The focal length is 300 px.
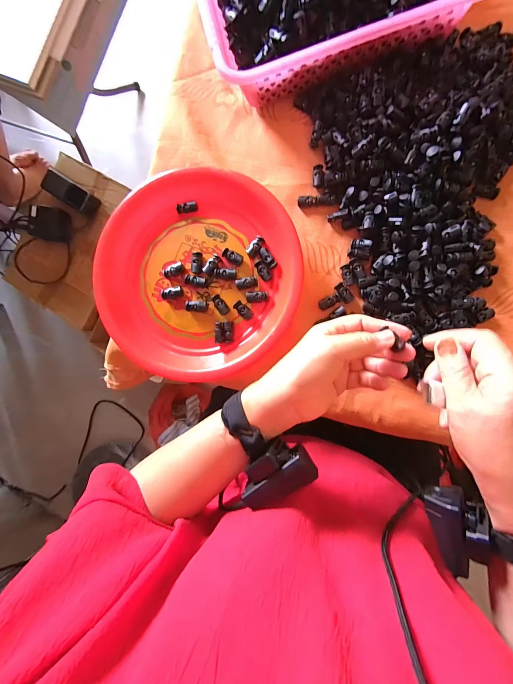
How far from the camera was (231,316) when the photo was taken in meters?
0.384

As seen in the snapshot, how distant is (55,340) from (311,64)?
114.2 cm

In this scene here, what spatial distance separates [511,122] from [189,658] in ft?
1.845

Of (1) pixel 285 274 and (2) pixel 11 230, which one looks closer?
(1) pixel 285 274

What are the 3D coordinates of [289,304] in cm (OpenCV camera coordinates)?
(3.9, -4.4, 35.6)

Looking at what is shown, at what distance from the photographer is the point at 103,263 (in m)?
0.383

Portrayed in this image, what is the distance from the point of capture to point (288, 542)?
0.789 feet

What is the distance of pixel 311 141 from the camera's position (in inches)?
15.16

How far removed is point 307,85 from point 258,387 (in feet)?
1.268

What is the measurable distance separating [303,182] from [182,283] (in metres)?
0.207

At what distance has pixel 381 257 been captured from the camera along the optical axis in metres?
0.359

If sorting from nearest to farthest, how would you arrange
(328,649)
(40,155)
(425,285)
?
(328,649) < (425,285) < (40,155)

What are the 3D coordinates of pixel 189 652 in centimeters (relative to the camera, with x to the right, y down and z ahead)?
(-3.7, 16.8, 16.2)

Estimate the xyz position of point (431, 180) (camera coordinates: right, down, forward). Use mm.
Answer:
(202, -186, 345)

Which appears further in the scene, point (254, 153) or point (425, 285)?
point (254, 153)

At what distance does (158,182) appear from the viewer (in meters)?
0.375

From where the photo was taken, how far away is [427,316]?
13.72 inches

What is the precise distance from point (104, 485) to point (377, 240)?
0.396 meters

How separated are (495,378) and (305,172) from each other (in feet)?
1.054

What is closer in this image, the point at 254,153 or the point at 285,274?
the point at 285,274

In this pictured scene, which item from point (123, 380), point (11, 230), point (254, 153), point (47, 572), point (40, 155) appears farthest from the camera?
point (40, 155)

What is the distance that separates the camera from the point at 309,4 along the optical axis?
1.056 feet

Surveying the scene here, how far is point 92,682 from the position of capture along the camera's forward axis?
0.155 m
